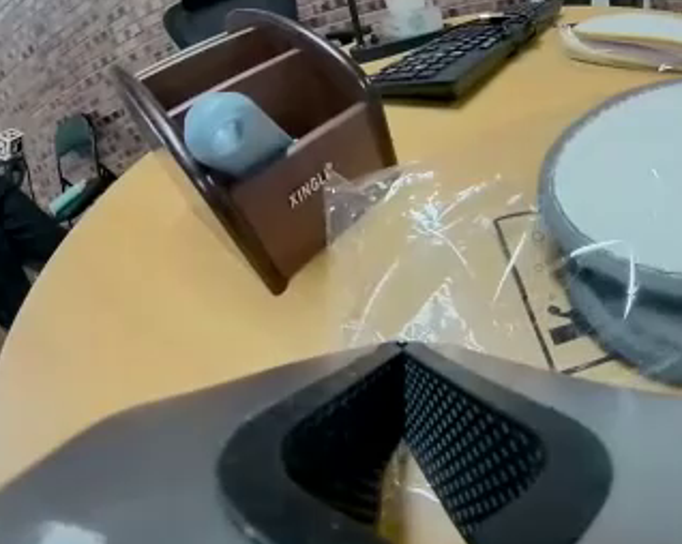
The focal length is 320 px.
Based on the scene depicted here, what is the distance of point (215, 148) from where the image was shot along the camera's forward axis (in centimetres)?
11.5

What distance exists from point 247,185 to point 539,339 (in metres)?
0.131

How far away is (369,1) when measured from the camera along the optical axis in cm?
115.5

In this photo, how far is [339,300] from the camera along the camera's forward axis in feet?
0.491

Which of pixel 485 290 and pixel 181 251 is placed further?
pixel 181 251

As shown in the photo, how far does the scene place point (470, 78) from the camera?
231 mm

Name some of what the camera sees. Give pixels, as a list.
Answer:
- crinkled film [419,255]

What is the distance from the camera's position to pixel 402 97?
10.78 inches

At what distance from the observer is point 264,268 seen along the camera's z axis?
15.6cm

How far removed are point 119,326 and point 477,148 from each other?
10.24 inches

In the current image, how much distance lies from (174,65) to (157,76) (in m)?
0.012

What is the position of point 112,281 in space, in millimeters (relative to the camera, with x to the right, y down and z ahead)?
(-175, 14, 233)

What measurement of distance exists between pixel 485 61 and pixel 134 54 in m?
1.903

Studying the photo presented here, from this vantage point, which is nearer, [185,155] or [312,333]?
[185,155]

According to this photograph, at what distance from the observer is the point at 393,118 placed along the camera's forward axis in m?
0.257

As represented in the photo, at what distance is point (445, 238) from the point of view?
0.150m

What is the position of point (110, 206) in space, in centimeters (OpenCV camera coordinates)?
(-27.0, -6.2, 34.1)
